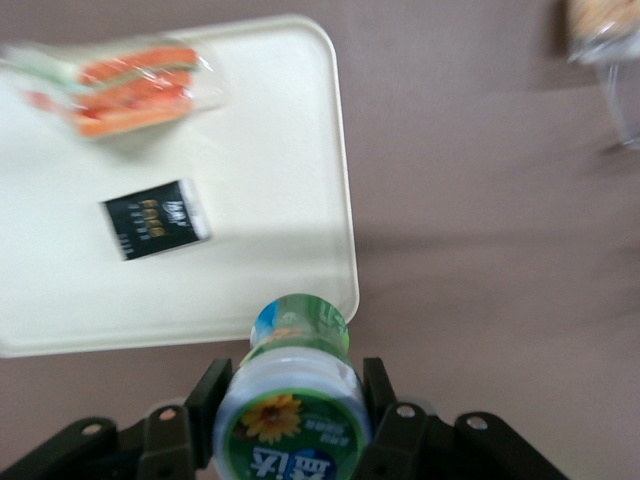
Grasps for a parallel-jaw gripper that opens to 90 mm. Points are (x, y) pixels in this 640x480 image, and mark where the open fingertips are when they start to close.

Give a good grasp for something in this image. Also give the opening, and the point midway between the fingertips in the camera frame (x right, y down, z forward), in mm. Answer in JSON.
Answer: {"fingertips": [[118, 48], [166, 136]], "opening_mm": 69, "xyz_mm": [-135, -110, 286]}

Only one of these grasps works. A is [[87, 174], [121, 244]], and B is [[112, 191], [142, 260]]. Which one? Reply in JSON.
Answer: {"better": "B", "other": "slips"}

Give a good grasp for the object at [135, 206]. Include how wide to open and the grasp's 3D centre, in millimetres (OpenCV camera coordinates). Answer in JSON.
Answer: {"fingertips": [[147, 175], [177, 256]], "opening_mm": 75, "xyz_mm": [-143, -21, 341]}

